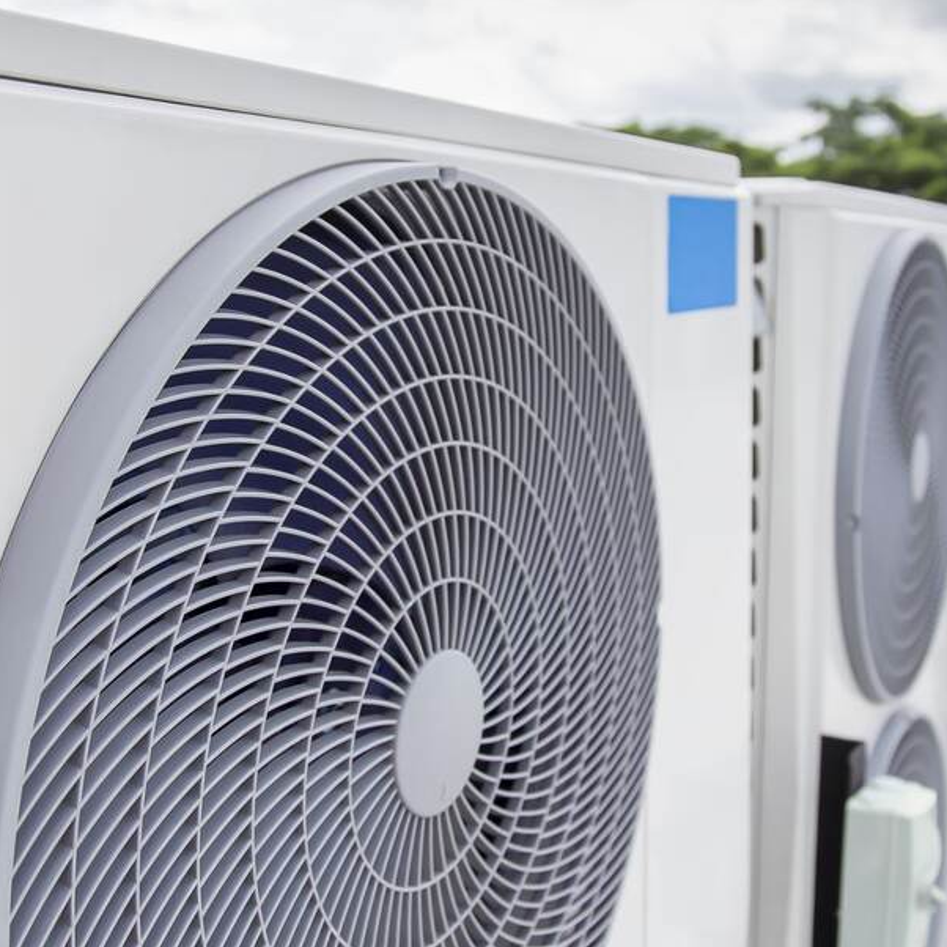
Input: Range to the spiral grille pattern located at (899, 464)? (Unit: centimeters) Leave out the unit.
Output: 189.9
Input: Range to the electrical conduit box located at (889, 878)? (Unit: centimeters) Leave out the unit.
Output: 173.0
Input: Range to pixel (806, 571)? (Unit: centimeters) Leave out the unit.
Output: 170.3
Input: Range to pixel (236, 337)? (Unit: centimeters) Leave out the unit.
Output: 94.8
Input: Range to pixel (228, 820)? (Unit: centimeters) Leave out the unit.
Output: 93.8
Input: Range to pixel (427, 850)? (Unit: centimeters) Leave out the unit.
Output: 105.8
